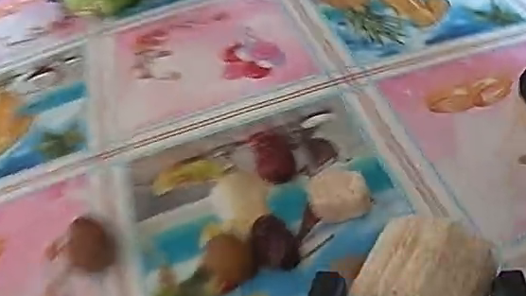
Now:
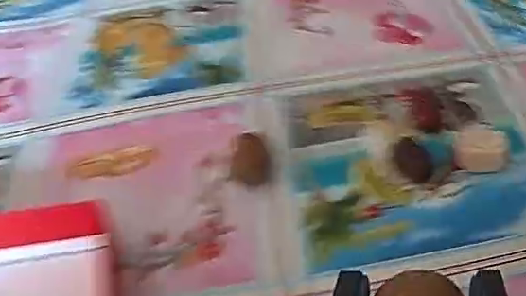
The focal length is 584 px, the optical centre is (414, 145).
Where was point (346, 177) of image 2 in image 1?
[197, 248]
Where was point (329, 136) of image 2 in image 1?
[177, 201]
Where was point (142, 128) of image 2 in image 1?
out of view
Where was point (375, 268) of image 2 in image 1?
out of view
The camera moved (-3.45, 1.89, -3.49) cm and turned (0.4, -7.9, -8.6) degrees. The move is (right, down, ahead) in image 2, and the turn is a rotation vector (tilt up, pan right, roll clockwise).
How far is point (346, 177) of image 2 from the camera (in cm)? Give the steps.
Match in image 1: (197, 248)
Lens distortion: too large to triangulate
Depth: about 28.4 cm
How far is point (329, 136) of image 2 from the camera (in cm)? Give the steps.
Match in image 1: (177, 201)
Lens distortion: too large to triangulate
Depth: about 30.6 cm
